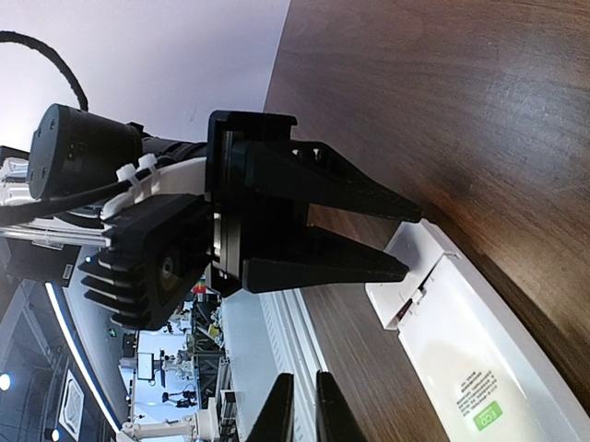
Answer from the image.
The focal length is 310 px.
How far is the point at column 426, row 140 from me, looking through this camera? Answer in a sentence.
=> In this image, the depth of the point at column 426, row 140 is roughly 16.6 cm.
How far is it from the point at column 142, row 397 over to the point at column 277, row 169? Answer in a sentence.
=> Between the point at column 142, row 397 and the point at column 277, row 169, the distance is 386.8 cm.
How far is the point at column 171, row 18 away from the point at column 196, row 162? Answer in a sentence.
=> The real-world distance between the point at column 171, row 18 and the point at column 196, row 162 is approximately 54.2 cm.
